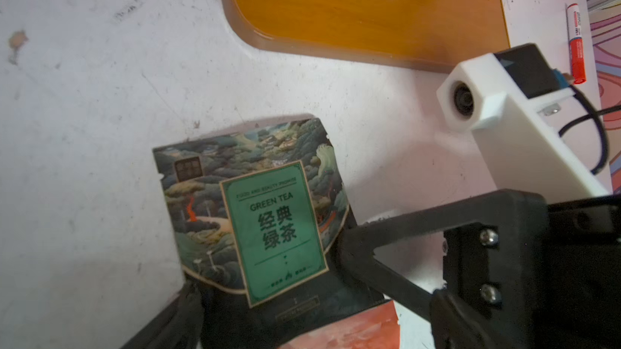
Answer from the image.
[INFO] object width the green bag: 8.1 cm
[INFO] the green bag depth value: 11.0 cm
